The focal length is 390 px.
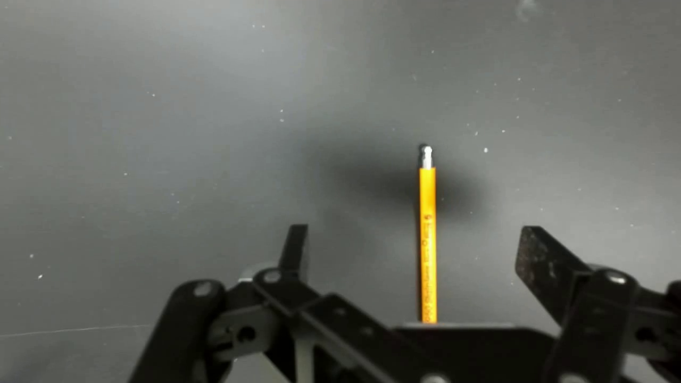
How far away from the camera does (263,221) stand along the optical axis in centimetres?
22.1

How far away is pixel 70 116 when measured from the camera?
0.695ft

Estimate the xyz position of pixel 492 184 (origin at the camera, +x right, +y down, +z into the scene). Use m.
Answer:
(0.081, -0.005, 0.212)

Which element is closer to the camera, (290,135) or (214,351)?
(214,351)

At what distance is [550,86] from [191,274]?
8.77 inches

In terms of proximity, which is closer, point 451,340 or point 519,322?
point 451,340

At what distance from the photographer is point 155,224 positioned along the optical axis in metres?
0.22

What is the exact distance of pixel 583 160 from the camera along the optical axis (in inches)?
8.16

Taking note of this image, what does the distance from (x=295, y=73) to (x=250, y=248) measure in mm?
101

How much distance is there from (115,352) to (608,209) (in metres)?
0.30

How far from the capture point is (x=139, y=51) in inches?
8.00

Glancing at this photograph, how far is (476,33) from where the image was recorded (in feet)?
0.64

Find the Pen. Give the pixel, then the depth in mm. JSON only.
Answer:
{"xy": [429, 245], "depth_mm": 217}

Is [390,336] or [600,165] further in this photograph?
[600,165]

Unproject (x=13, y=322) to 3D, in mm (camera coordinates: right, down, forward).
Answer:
(-204, 80, 242)

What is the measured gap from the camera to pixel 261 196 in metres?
0.22

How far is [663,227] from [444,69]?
149 mm

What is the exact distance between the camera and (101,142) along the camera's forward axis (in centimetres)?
21.5
